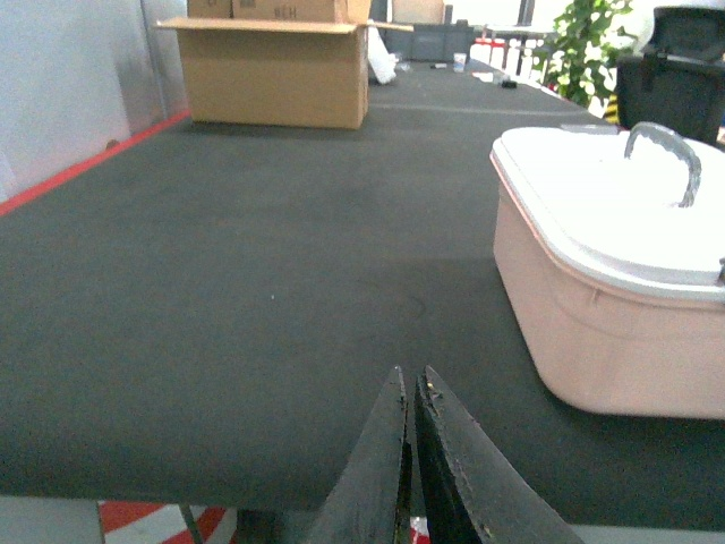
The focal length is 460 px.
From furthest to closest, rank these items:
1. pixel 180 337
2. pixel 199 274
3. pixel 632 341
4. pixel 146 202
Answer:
pixel 146 202, pixel 199 274, pixel 180 337, pixel 632 341

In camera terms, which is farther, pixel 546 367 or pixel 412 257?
pixel 412 257

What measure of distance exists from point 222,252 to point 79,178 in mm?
437

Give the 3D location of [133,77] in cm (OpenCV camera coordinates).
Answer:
(-58.5, -50.0, 111.0)

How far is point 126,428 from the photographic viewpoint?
36.5 centimetres

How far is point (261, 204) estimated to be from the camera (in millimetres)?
751

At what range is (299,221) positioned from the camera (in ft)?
2.279

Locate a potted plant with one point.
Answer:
(583, 51)

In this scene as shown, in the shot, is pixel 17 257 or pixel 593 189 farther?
pixel 17 257

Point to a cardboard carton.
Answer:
(276,75)

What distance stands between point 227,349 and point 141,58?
1.042 meters

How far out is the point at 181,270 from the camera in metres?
0.562

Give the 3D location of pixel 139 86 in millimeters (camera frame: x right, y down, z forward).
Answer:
(-583, -491, 1140)

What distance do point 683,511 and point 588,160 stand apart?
0.994 ft

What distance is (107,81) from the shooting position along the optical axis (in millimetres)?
1010

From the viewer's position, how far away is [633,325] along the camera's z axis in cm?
29.9

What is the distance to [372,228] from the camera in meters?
0.682

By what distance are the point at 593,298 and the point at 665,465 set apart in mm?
154

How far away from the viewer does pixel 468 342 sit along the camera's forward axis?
456 millimetres
